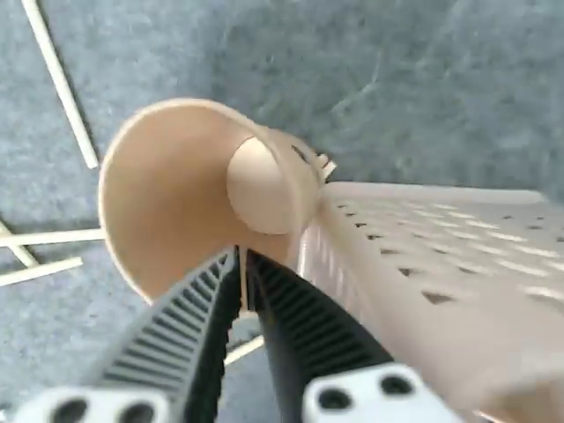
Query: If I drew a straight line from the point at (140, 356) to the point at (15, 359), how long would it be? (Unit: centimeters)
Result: About 20.7 centimeters
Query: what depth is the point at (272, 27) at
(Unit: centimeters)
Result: About 19.2 centimeters
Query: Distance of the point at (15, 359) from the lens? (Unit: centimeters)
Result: About 23.8 centimeters
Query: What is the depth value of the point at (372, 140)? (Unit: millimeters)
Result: About 202 millimeters
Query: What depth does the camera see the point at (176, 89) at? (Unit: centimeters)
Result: About 20.1 centimeters
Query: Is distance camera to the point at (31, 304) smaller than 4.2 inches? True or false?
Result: False
